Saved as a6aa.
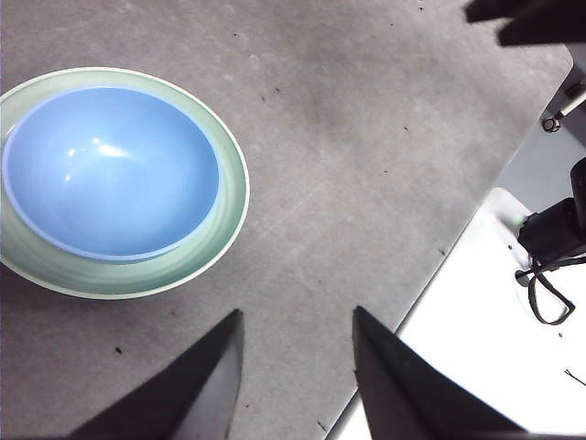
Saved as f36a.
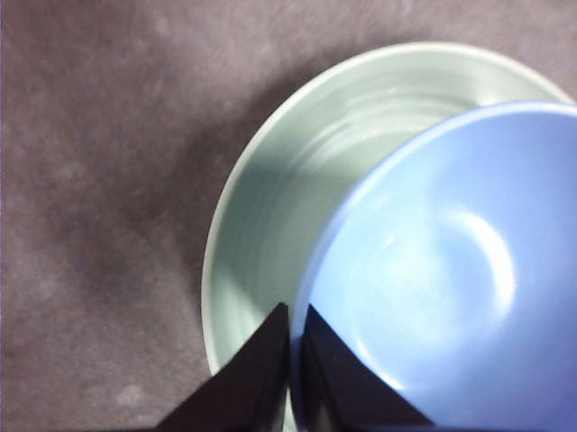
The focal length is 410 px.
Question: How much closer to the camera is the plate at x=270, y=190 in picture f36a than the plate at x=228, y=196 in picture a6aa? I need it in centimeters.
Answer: 17.9

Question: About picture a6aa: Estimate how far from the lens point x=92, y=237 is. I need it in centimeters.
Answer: 30.5

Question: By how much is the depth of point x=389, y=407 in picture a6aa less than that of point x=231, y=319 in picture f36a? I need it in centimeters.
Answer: 6.6

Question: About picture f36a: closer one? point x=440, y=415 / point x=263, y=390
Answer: point x=263, y=390

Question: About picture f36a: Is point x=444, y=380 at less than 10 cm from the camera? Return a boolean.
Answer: false

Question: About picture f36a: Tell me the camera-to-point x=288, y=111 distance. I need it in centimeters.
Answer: 15.3

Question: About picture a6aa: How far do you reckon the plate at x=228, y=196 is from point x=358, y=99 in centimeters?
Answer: 23.5

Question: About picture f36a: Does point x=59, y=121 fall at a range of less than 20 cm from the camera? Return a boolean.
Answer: true

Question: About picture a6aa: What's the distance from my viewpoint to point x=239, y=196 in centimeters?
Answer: 34.2

